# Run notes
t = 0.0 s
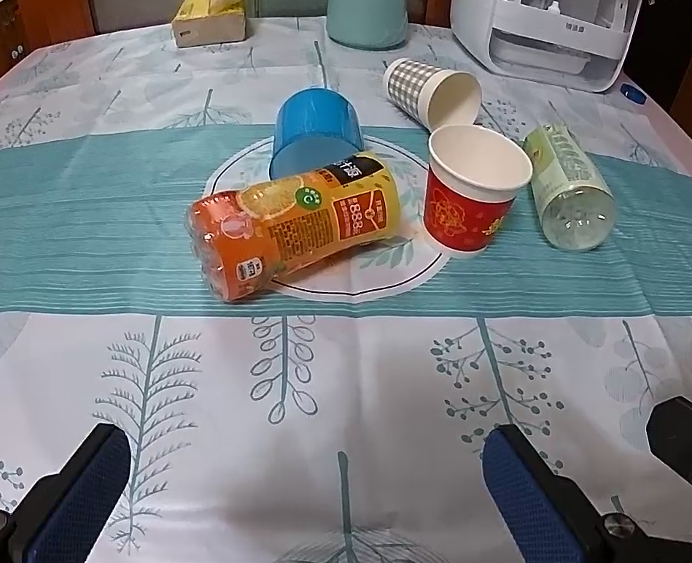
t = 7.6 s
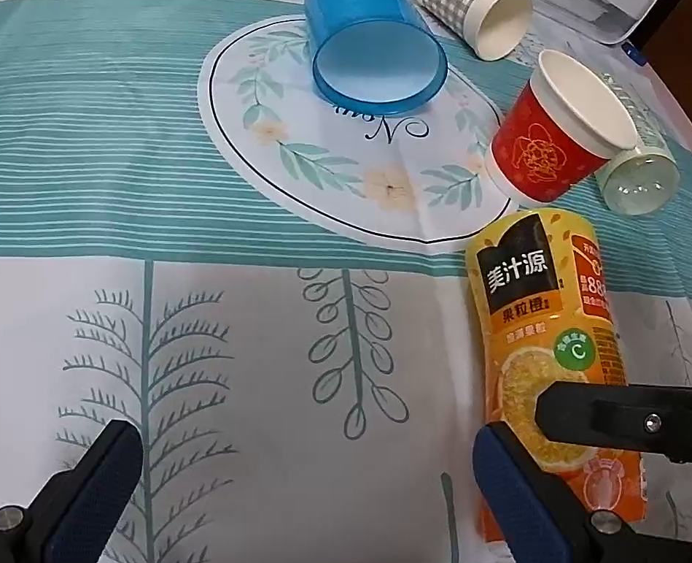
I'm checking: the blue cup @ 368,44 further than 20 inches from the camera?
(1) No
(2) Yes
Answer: (1) No
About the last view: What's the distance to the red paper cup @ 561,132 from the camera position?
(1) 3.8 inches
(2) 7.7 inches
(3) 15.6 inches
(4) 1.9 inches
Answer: (2) 7.7 inches
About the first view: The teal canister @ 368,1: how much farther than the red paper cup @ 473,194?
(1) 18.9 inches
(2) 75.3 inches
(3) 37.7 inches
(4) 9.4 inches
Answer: (4) 9.4 inches
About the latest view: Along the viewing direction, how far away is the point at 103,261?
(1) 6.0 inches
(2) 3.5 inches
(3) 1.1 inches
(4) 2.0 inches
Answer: (1) 6.0 inches
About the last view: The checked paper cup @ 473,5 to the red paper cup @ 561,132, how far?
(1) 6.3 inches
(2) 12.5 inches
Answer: (1) 6.3 inches
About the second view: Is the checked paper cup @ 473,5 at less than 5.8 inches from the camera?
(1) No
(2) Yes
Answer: (1) No
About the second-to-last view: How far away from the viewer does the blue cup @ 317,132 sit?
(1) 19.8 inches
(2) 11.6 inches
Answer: (2) 11.6 inches
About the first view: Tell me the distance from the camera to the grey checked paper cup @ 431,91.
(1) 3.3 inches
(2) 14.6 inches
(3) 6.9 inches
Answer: (2) 14.6 inches
